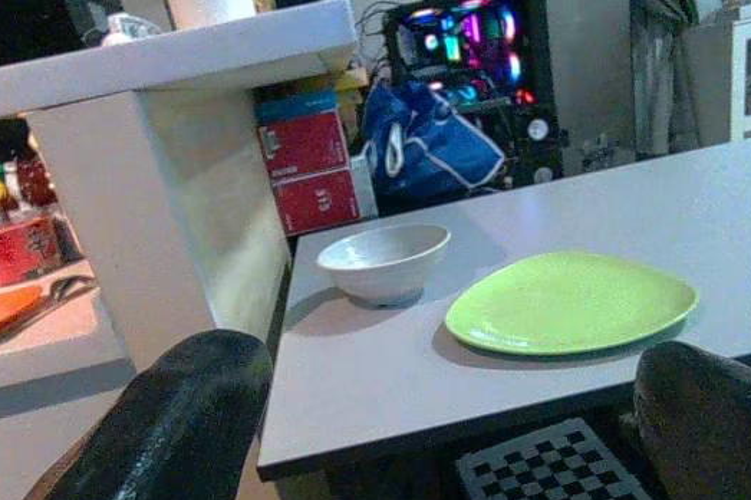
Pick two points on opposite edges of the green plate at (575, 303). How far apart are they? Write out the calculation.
Physical span ≈ 21.5 cm
Opposite edges: (455, 303), (697, 303)
Apparent span = 697 - 455 = 242 px
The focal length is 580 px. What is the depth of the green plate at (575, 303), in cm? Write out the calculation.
Distance = focal length · physical span / apparent span = 580 · 21.5 / 242 = 51.5 cm
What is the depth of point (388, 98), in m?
1.10
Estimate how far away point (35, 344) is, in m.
0.53
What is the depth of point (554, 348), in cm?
46.2
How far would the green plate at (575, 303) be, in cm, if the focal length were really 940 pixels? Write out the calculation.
Distance = focal length · physical span / apparent span = 940 · 21.5 / 242 = 83.5 cm
